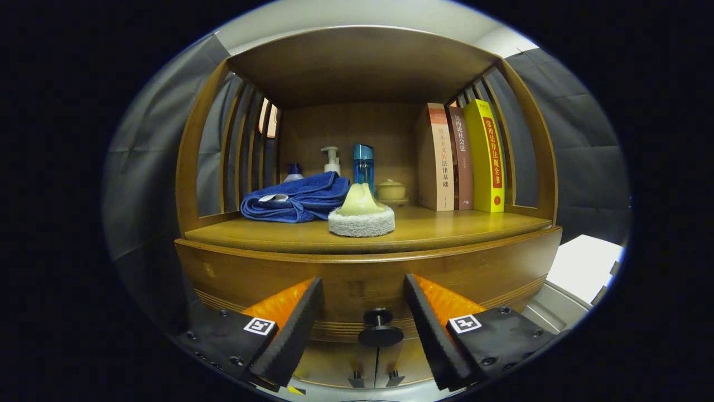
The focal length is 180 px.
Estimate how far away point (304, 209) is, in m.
0.278
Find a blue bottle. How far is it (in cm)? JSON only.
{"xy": [363, 154], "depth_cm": 45.3}
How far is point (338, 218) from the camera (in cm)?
20.0
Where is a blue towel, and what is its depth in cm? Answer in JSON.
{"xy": [316, 193], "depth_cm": 29.5}
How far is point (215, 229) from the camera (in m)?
0.208
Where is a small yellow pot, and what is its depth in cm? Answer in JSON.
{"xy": [390, 188], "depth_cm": 44.8}
